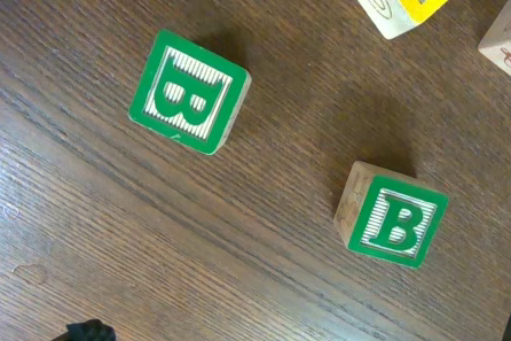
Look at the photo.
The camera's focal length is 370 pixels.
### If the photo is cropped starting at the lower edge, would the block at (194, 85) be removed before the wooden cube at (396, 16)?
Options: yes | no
yes

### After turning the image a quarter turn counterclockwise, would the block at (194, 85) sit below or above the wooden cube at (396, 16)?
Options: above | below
below

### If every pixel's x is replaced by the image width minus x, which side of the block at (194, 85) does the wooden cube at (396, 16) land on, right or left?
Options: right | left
left

